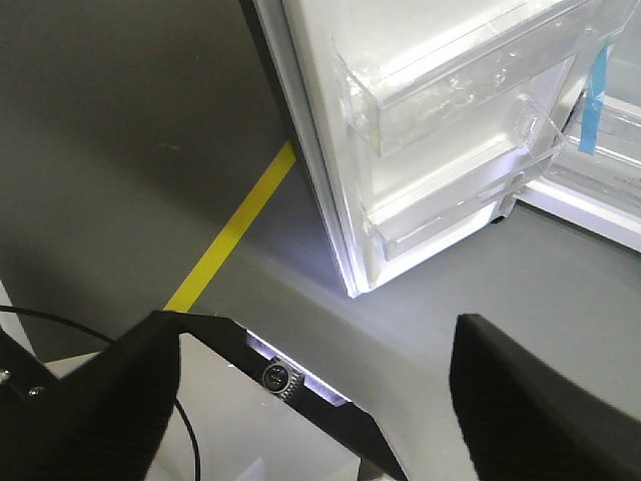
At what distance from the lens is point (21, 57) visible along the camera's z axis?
1654 millimetres

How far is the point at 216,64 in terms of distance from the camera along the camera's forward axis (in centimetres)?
145.4

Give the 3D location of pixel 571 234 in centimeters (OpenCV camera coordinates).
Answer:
(53.5, 2.2, 107.2)

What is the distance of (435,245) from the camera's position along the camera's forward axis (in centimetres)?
101.5

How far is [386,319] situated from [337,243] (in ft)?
1.189

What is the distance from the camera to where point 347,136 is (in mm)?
461

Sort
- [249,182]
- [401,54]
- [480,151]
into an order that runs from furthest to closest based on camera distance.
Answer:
[249,182] → [480,151] → [401,54]

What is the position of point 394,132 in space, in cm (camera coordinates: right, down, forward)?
(6.4, -8.2, 44.1)

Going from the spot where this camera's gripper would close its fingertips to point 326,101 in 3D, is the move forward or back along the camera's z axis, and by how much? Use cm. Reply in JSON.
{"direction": "forward", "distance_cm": 28.1}

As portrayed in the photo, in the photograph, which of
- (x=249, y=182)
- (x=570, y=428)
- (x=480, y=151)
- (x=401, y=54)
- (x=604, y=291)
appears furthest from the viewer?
(x=249, y=182)

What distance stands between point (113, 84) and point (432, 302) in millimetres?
1138

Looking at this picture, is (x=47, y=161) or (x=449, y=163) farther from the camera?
(x=47, y=161)

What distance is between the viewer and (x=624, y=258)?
1034 millimetres

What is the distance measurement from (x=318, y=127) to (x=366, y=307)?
2.296 feet

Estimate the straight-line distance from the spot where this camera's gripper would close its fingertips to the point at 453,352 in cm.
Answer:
4.8

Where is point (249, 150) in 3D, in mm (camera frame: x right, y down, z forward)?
(-189, -194, 1296)

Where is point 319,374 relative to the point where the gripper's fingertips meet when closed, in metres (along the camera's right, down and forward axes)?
(-0.004, 0.285, 0.921)

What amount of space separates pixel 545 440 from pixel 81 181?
1.476 m

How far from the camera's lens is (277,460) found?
760 mm

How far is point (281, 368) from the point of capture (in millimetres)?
853

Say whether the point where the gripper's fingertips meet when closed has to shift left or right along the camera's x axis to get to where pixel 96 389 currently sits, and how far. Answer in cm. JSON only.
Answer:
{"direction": "left", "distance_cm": 3.6}

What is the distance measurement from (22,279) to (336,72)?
1.189 metres

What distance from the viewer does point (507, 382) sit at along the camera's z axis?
91 mm

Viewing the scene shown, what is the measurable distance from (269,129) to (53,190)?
62.6cm

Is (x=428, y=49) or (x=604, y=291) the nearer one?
(x=428, y=49)

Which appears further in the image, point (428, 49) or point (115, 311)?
point (115, 311)

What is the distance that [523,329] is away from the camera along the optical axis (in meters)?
1.020
